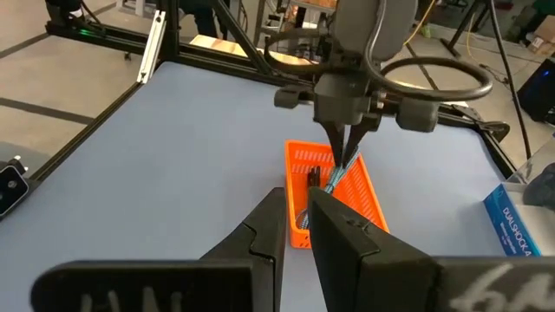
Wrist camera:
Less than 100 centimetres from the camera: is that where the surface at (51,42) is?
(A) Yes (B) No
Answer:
(B)
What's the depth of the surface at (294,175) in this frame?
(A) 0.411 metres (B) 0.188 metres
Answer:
(A)
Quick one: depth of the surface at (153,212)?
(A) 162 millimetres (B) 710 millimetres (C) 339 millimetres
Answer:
(C)
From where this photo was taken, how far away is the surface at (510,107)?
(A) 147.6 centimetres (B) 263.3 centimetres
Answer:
(B)
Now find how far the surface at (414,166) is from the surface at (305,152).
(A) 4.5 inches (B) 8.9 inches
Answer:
(B)
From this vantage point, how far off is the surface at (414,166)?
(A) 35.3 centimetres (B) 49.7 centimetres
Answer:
(B)
